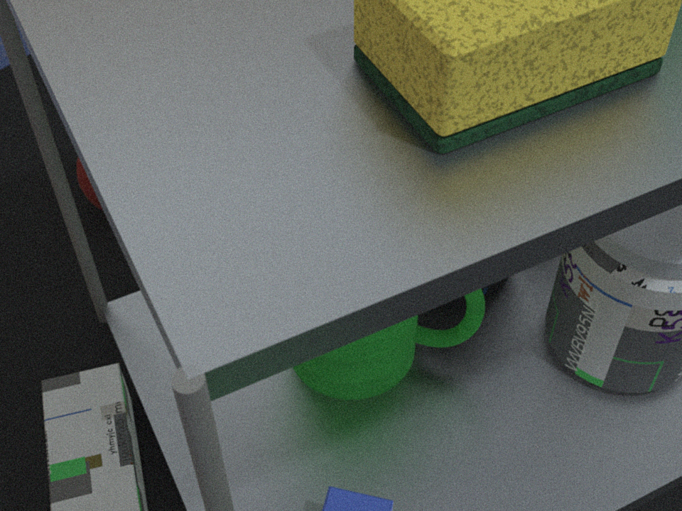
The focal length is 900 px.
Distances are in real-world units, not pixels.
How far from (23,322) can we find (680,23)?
0.437 m

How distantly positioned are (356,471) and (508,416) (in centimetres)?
9.4

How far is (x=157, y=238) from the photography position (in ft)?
0.831

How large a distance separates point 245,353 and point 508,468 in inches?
12.17

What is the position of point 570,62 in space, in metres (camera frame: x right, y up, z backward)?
(0.069, 0.058, -0.273)

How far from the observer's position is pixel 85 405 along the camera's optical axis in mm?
495

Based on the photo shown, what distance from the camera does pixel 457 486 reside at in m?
0.491

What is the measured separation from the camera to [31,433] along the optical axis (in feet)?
1.740

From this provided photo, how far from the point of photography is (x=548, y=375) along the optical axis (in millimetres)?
538

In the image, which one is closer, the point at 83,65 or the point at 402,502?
the point at 83,65

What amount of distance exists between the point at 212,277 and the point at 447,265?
6.4 centimetres

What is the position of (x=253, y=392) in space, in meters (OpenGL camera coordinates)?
(-0.051, -0.080, -0.532)

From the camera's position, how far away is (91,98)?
0.295 meters

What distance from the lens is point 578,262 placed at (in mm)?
483

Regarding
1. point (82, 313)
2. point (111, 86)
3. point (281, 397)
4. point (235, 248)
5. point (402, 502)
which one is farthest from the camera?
point (82, 313)

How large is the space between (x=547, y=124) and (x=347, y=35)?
7.9 cm

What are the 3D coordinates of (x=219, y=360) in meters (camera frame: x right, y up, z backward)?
(-0.030, -0.026, -0.226)

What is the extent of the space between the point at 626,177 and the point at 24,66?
0.296 meters

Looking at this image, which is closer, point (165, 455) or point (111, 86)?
point (111, 86)

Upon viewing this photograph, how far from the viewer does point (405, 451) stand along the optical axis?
0.506 m

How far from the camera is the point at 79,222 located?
0.517m

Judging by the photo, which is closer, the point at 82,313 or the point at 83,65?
the point at 83,65

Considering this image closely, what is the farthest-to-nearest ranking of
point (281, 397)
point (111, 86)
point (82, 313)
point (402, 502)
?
point (82, 313)
point (281, 397)
point (402, 502)
point (111, 86)
